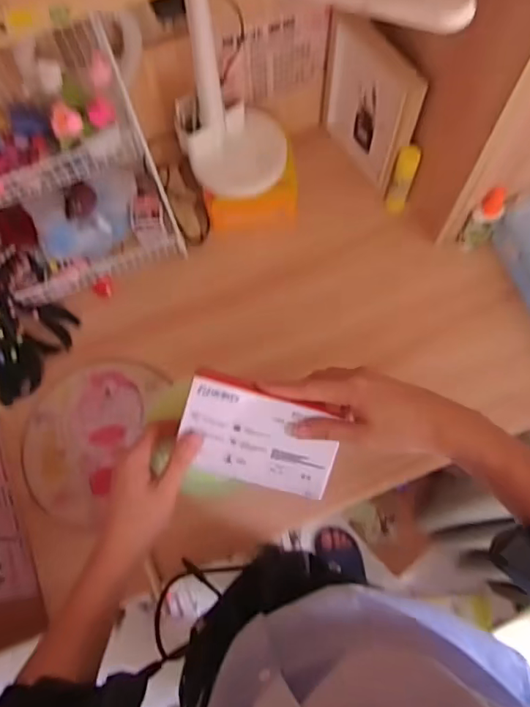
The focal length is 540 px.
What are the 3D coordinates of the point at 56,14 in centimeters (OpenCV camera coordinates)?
(-11.7, -19.0, 30.4)

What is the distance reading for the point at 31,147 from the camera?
0.68 m

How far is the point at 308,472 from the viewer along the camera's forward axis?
19.49 inches

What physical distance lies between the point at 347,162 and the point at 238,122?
0.21m

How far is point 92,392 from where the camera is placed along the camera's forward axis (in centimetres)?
78.2

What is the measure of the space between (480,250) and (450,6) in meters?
0.46

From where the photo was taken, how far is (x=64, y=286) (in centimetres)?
80.3

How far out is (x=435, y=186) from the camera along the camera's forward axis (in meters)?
0.81

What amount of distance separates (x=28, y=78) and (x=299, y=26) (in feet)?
1.17

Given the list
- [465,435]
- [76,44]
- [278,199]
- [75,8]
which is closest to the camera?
[75,8]

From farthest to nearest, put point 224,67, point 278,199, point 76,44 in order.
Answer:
point 278,199
point 224,67
point 76,44

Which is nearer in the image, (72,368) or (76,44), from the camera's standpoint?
(76,44)

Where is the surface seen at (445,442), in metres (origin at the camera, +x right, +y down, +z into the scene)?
(0.145, 0.071, 0.436)

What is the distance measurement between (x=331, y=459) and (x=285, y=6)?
1.882ft

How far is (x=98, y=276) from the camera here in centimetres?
80.5

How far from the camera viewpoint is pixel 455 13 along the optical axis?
16.48 inches

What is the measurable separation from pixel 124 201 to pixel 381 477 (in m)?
0.52

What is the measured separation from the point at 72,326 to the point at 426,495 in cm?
101.0

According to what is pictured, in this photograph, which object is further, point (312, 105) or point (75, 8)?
point (312, 105)

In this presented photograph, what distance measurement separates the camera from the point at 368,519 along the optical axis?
1445 mm

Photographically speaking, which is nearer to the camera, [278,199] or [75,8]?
[75,8]

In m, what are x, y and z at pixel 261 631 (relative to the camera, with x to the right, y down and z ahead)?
(-0.003, 0.234, 0.455)

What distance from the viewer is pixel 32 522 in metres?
0.74
